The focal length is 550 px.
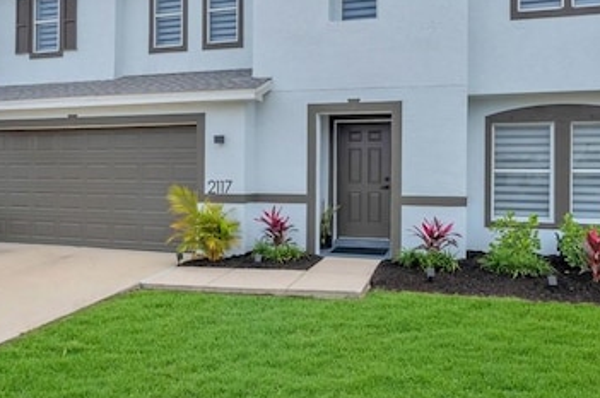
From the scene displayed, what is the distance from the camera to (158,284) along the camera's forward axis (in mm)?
7589

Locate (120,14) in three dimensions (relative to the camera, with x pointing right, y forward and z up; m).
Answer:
(-3.87, 11.75, 3.99)

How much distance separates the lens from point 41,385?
4.39 meters

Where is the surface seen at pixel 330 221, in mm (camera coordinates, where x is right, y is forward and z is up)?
(564, 10102, -399)

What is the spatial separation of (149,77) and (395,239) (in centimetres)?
613

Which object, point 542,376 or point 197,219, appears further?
point 197,219

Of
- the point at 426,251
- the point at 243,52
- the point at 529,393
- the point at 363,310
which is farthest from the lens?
the point at 243,52

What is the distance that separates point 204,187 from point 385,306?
449 cm

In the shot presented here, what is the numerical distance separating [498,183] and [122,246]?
7.00 meters

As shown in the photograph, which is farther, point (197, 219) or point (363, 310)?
point (197, 219)

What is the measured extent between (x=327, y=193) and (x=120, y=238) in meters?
4.03

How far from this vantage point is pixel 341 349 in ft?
17.0

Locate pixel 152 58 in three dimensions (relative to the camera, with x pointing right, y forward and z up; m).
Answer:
(-3.13, 11.64, 3.00)

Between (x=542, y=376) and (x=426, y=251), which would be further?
(x=426, y=251)

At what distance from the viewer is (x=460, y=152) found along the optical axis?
28.8 ft

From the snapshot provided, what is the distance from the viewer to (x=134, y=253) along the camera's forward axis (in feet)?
33.0

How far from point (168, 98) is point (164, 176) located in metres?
1.51

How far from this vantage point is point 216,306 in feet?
21.7

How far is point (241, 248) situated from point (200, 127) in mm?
2285

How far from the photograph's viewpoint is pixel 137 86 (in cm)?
1056

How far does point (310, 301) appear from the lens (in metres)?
6.82

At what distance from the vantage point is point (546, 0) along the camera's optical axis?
884 centimetres

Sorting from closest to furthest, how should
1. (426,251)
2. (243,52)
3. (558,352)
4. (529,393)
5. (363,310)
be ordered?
(529,393) < (558,352) < (363,310) < (426,251) < (243,52)
